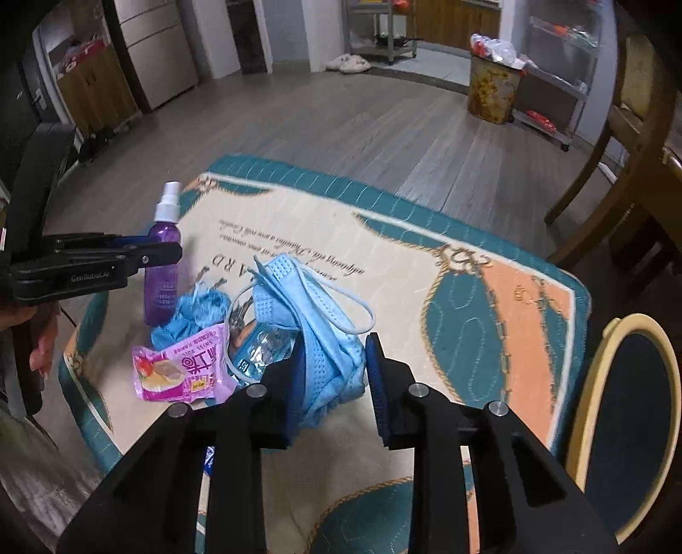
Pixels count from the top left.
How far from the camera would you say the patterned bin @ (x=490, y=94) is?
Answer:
around 72.9cm
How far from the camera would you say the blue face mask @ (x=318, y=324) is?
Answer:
around 11.5cm
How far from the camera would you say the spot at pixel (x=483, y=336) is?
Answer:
around 18.0cm
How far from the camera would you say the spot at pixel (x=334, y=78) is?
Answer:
around 118.6cm
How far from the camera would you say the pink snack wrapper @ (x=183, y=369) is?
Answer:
around 16.4cm
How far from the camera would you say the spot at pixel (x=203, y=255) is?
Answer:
around 24.5cm
